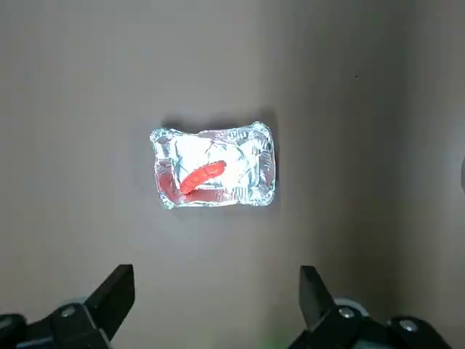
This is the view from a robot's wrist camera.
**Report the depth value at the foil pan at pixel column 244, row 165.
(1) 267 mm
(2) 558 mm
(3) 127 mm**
2

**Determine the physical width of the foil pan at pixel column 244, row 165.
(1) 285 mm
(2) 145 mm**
2

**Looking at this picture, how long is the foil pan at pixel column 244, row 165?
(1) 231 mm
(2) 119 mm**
1

